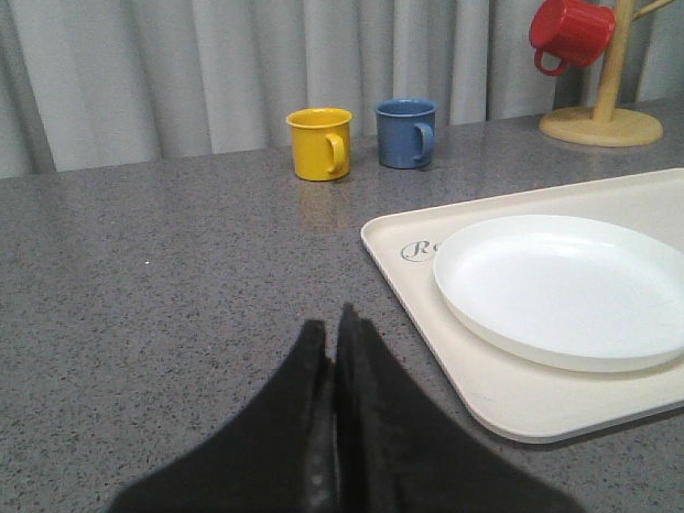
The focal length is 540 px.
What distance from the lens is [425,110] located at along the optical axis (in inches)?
25.77

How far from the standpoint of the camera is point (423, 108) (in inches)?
25.86

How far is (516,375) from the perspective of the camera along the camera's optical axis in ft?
1.09

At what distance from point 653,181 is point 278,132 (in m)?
0.47

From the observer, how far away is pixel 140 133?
0.70 m

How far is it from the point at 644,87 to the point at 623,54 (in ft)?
0.64

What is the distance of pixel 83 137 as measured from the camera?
0.69 m

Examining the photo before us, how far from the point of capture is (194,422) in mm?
316

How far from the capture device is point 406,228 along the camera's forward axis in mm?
508

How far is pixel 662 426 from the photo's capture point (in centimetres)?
29.6

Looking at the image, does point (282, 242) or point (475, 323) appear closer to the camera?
point (475, 323)

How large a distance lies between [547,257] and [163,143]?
1.712 ft

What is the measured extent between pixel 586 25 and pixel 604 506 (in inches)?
21.91

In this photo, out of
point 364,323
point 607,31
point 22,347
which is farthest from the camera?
point 607,31

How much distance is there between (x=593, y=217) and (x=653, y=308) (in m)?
0.15

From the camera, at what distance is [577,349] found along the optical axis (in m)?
0.35

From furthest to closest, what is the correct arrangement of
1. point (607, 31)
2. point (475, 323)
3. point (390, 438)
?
point (607, 31), point (475, 323), point (390, 438)

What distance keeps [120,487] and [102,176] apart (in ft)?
1.61

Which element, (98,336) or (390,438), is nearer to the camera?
(390,438)

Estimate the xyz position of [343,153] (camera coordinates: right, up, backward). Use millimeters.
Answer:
(1, 116, -604)

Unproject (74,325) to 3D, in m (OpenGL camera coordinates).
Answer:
(-0.198, -0.051, -0.404)

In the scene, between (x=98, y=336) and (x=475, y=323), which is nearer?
(x=475, y=323)

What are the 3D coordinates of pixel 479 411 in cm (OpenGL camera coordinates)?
(7.4, -8.3, -29.7)
